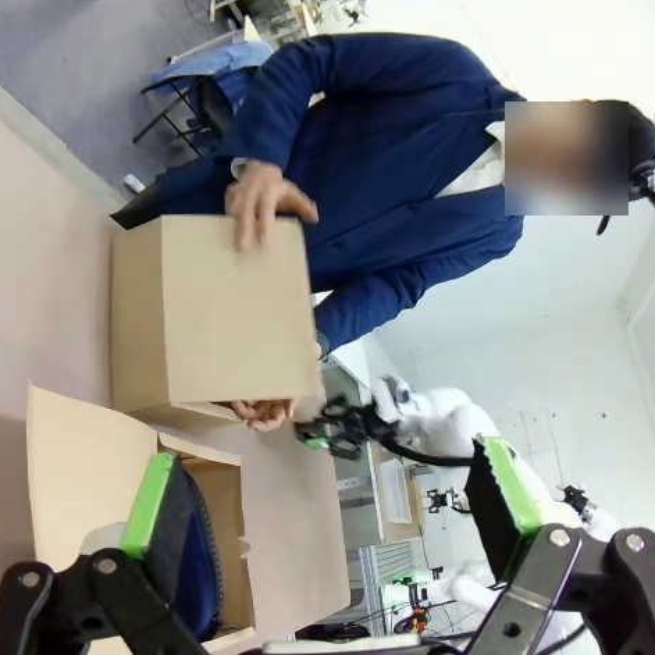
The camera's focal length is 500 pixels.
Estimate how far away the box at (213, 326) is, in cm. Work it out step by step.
Real span: about 27.1 cm
Endpoints: (209, 217), (218, 422)
Span in pixels = sqrt((218 - 209)^2 + (422 - 217)^2) = 205 px
Depth = focal length * real span / span in pixels = 500 * 27.1 / 205 = 66.1 cm
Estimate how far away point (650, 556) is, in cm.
7.8
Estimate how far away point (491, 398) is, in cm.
354.7
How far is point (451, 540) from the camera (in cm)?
303.3
